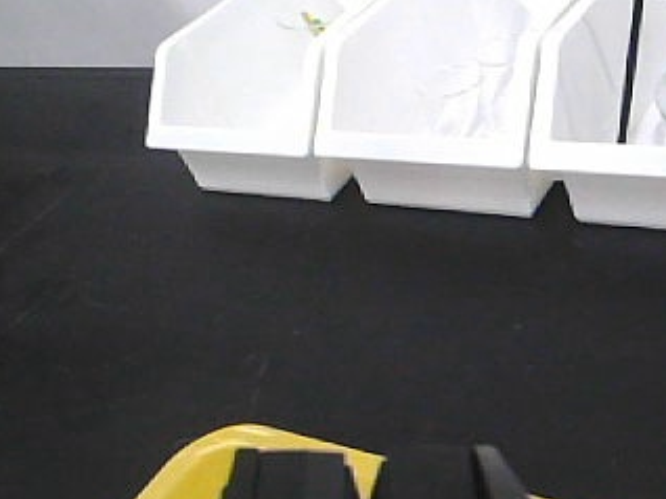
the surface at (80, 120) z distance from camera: 40.4 inches
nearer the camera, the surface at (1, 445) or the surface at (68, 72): the surface at (1, 445)
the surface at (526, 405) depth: 20.6 inches
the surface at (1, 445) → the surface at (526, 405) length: 12.4 inches
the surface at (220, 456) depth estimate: 20.4 inches
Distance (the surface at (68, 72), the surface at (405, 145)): 24.5 inches
